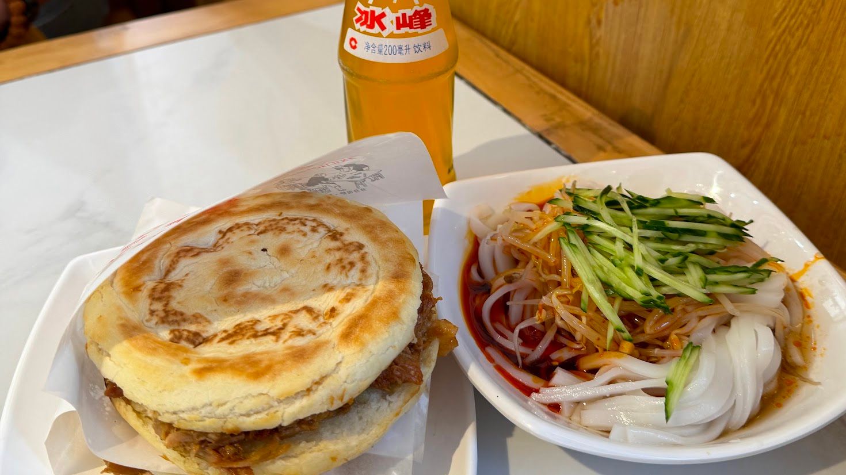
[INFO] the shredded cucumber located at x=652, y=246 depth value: 361 millimetres.
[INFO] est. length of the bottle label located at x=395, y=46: 46 millimetres.
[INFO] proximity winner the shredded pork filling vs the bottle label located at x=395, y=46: The shredded pork filling.
